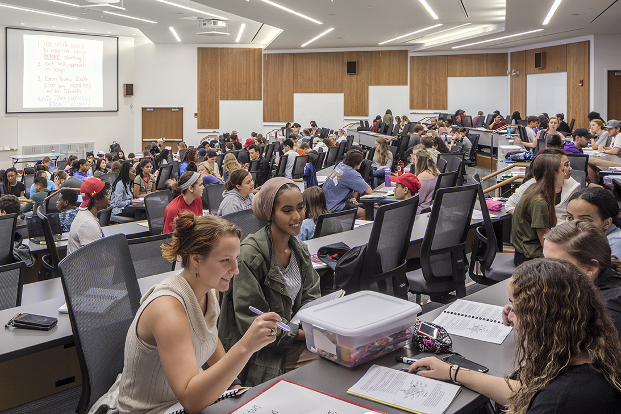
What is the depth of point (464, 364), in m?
2.008
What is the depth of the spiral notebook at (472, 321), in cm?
244.7
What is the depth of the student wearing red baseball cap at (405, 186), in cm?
664.1
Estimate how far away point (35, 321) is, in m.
2.717
